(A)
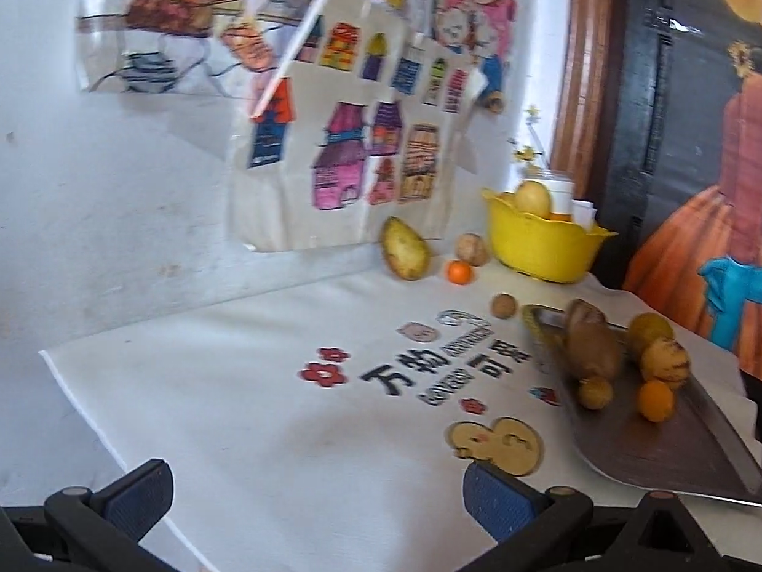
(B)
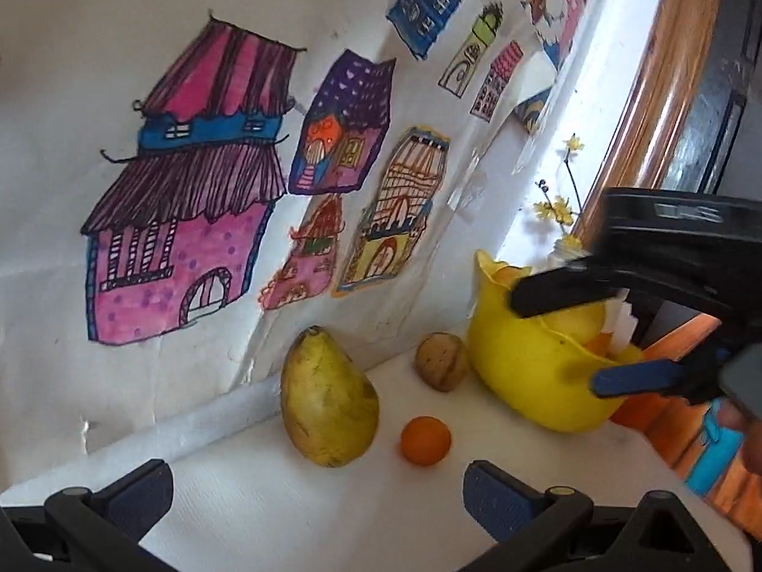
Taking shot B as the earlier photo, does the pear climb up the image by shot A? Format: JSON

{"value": "yes"}

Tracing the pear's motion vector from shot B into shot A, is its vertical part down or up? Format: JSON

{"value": "up"}

